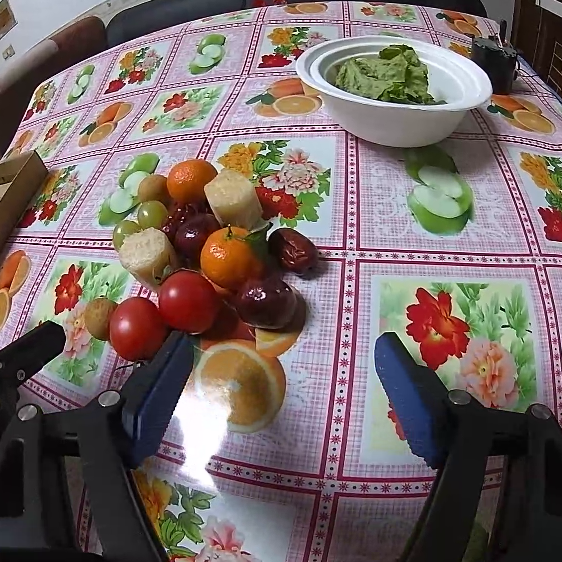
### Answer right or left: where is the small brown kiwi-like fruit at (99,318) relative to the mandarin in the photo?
Left.

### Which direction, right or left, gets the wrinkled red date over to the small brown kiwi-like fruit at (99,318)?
Left.

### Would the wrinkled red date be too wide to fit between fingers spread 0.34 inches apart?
Yep.

